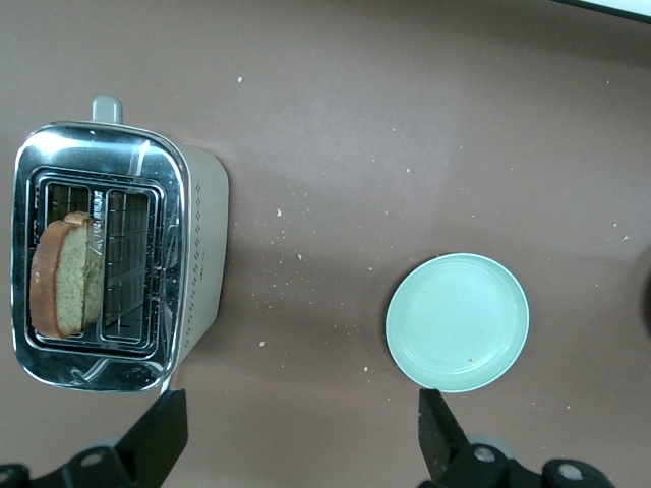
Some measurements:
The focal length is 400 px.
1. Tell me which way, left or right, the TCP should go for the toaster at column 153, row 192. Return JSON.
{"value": "left"}
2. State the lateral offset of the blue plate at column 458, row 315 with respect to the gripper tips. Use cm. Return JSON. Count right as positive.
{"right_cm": 19}
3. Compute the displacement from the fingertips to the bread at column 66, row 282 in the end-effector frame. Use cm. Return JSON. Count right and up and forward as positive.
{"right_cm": -20, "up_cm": 2, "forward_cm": 16}
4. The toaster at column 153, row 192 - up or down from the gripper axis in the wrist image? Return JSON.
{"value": "up"}
